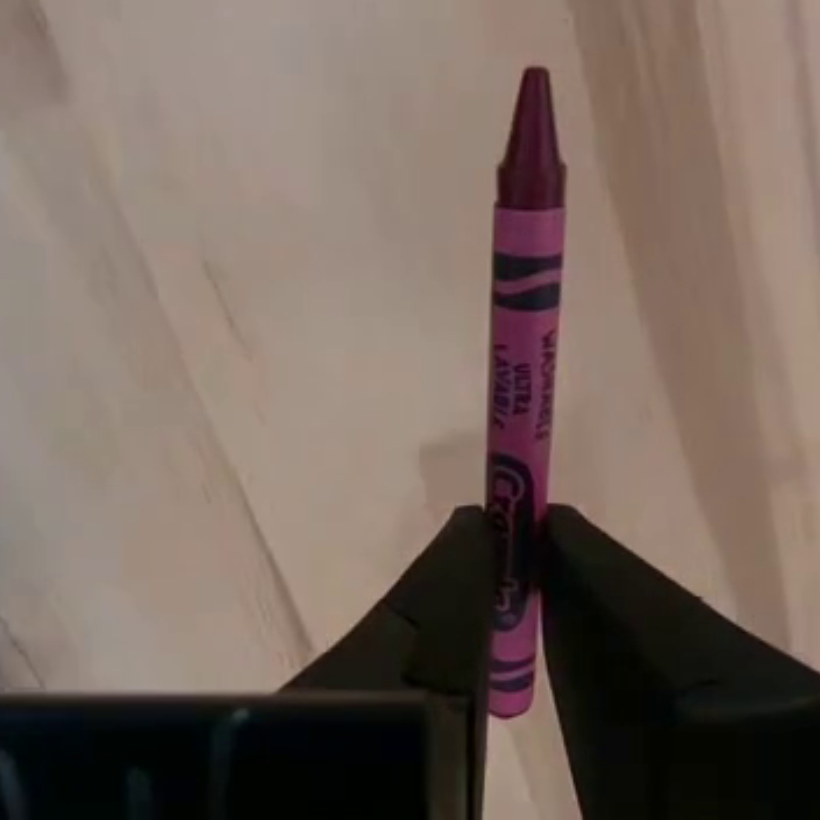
Prompt: How long does the maroon-pink crayon measure from end to end? Give it in centimeters. Leave out the unit.
Response: 8.8

Prompt: Depth of the maroon-pink crayon from the viewer? Give it in centimeters. Leave out the unit.
Response: 8.5

